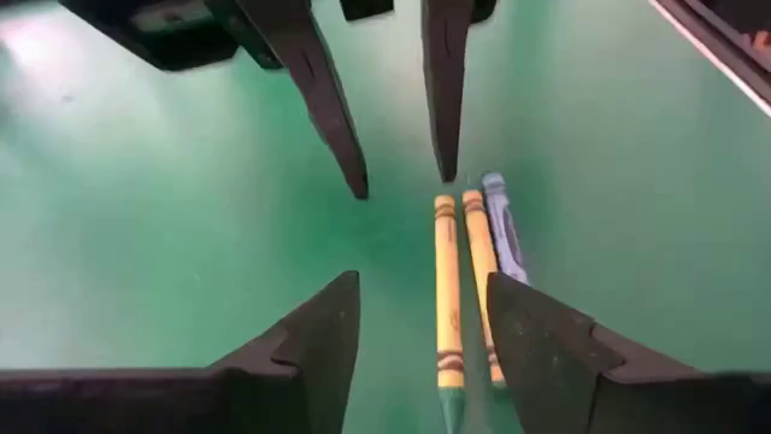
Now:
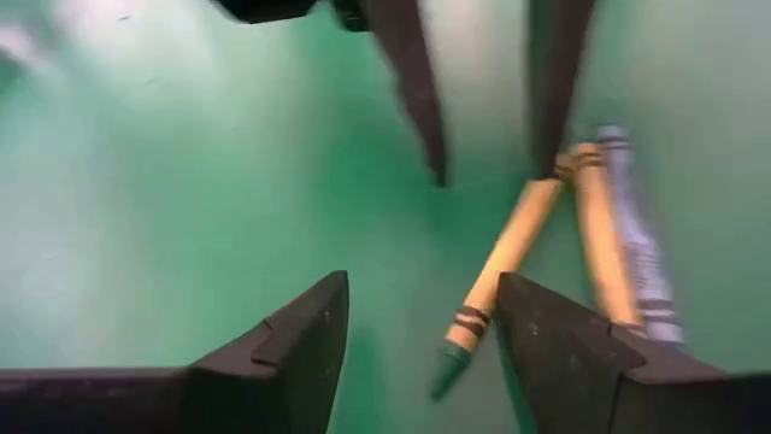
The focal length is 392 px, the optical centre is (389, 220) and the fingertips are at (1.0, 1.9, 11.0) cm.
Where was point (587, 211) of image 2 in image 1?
[478, 252]
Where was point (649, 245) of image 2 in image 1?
[524, 276]
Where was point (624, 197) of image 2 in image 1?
[504, 235]
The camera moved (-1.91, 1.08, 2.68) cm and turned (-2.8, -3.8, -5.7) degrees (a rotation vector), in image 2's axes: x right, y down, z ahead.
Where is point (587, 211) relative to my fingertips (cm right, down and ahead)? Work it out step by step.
Match in image 1: (478, 252)
Lens distortion: small
Without the rotation = (478, 252) rotated by (2.8, 3.8, 5.7) degrees = (503, 243)
Disparity in x = 503 − 587 = -84 px
Pixels from centre = 503 − 389 = 114 px
Depth = (focal length × move right − pixels from centre × move ahead) ÷ disparity = (392 × (-1.91) − 114 × 2.68) ÷ (-84) = (-748.72 − 305.52) ÷ (-84) = -1054.24 ÷ (-84) = 12.6 cm
Right of the camera = (x − centre x) × depth ÷ focal length = (587 − 389) × 12.6 ÷ 392 = 6.4 cm
Down from the camera = (y − centre y) × depth ÷ focal length = (211 − 220) × 12.6 ÷ 392 = -0.3 cm
Offset = (right, down, depth) − fingertips = (6.4, -0.3, 12.6) − (1.0, 1.9, 11.0) = (5.4, -2.2, 1.6) cm
If I closed now, would that point be between the fingertips? no
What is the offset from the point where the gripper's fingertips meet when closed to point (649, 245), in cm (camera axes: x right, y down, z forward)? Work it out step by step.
Match in image 1: (524, 276)
Lens distortion: small
Without the rotation = (524, 276) rotated by (2.8, 3.8, 5.7) degrees = (547, 272)
Disparity in x = 547 − 649 = -102 px
Pixels from centre = 547 − 389 = 158 px
Depth = (focal length × move right − pixels from centre × move ahead) ÷ disparity = (392 × (-1.91) − 158 × 2.68) ÷ (-102) = (-748.72 − 423.44) ÷ (-102) = -1172.16 ÷ (-102) = 11.5 cm
Right of the camera ≈ 7.8 cm
Down from the camera ≈ 0.7 cm
Offset = (right, down, depth) − fingertips = (7.8, 0.7, 11.5) − (1.0, 1.9, 11.0) = (6.8, -1.2, 0.5) cm
If I closed now, would that point be between the fingertips? no
